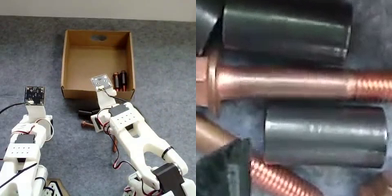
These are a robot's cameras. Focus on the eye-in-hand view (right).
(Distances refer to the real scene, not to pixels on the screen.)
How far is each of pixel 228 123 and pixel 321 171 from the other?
0.034 m

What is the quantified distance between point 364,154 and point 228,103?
0.047 m

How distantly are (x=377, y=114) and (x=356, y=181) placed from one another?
0.029 m

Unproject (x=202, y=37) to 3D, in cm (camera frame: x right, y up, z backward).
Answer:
(-2.6, 1.7, -12.8)

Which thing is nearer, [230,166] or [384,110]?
[230,166]

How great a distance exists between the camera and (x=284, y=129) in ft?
0.424

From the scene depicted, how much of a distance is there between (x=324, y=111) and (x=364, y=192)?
3.2 centimetres

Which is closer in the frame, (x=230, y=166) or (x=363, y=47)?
(x=230, y=166)

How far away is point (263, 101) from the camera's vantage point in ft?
0.472

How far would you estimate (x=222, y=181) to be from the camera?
0.362ft

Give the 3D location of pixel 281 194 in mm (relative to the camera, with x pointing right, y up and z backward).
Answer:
(-4, -30, -141)

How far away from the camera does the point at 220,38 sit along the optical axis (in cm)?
13.5

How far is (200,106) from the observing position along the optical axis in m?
0.145

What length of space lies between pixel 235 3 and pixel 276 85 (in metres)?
0.026

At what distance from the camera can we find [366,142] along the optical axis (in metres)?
0.128

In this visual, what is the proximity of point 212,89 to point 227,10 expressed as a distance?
0.023 m

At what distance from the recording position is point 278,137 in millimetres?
130

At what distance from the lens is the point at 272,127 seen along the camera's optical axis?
12.9 cm

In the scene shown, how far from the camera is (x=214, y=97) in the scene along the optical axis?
0.131 meters

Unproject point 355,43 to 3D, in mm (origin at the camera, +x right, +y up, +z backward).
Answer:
(19, 17, -139)
